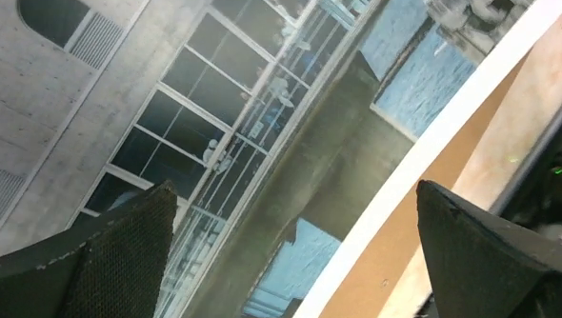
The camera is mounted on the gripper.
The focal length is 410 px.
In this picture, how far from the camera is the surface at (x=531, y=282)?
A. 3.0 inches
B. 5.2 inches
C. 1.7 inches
A.
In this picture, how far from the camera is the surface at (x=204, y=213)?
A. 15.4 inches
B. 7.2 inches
B.
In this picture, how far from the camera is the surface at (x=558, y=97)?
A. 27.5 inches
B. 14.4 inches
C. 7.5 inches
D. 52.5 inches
B.
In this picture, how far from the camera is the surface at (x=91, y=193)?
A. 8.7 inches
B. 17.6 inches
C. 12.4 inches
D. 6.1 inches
D.
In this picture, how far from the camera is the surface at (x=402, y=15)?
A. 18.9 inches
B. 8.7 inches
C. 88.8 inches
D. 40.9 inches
B.
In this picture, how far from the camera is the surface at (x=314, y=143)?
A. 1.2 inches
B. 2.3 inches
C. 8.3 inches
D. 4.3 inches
C.
